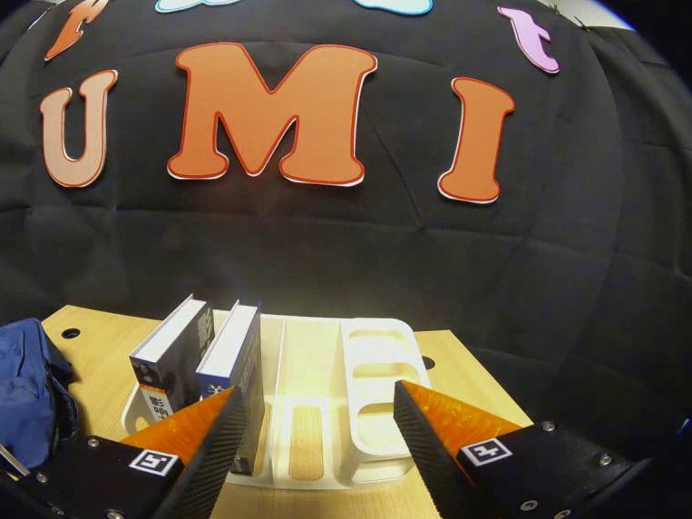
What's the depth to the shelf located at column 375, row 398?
Approx. 29.1 cm
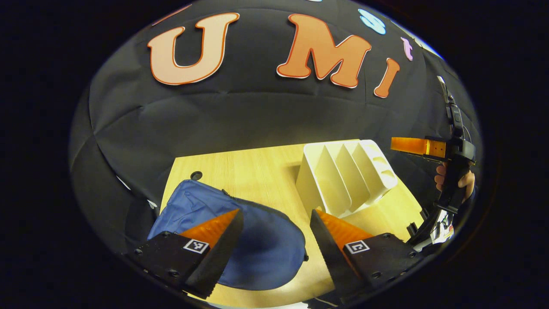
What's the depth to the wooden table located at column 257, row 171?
Approx. 58.8 cm
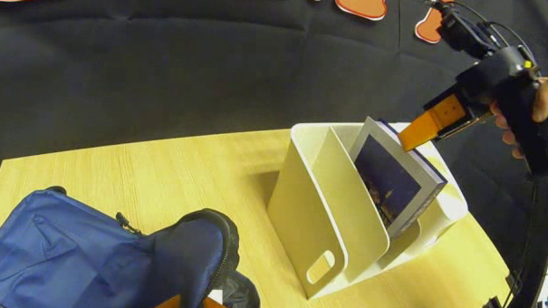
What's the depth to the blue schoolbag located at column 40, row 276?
Approx. 22.9 cm
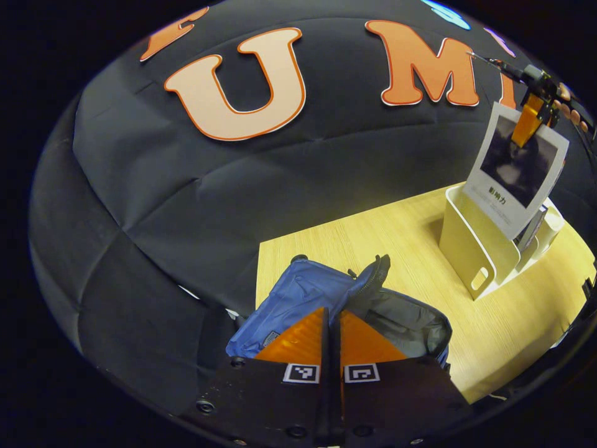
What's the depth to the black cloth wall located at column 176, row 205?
Approx. 50.6 cm
